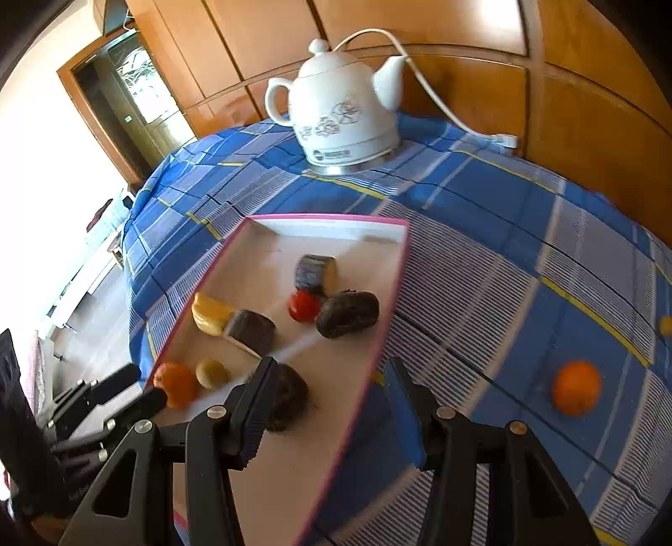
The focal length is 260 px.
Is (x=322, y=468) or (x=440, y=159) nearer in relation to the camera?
(x=322, y=468)

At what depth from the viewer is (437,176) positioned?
276mm

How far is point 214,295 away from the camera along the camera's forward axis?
0.254 metres

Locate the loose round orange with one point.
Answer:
[576,387]

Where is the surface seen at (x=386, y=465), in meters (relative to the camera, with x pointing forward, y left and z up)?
(0.139, -0.036, -0.112)

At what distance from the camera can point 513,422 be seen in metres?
0.063

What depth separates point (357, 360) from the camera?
0.183m

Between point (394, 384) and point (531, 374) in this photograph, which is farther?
point (531, 374)

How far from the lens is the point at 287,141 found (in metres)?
0.436

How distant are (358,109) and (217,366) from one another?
319 millimetres

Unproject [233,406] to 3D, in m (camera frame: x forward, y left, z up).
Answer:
(0.078, 0.033, -0.039)

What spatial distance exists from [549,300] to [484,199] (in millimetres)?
134

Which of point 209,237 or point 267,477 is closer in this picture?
point 267,477

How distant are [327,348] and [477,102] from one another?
41.6cm

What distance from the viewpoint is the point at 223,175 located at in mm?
479

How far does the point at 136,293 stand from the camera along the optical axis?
326 mm

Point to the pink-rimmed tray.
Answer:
[395, 269]

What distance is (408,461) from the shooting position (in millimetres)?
137

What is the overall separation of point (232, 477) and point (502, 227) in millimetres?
330

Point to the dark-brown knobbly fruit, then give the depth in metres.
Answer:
[346, 314], 0.171 metres
